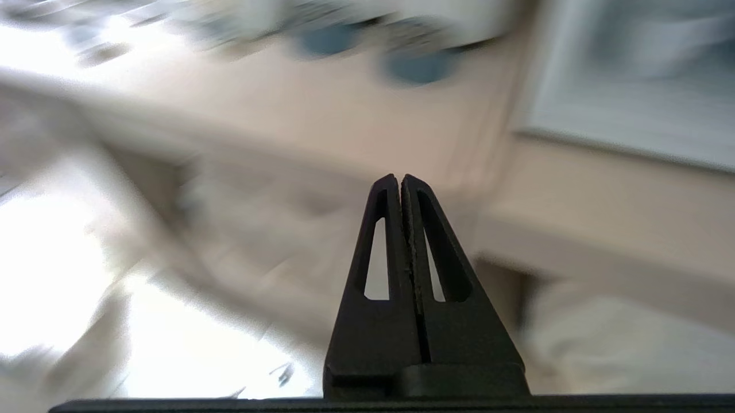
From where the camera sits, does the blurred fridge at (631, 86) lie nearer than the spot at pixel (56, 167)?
yes
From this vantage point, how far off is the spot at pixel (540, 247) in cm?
42.5 centimetres
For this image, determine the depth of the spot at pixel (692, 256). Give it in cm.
35.3 centimetres
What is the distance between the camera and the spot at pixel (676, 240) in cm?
36.5 centimetres
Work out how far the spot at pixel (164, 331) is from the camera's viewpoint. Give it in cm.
132.4 centimetres
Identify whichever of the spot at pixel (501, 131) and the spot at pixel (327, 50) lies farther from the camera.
the spot at pixel (327, 50)
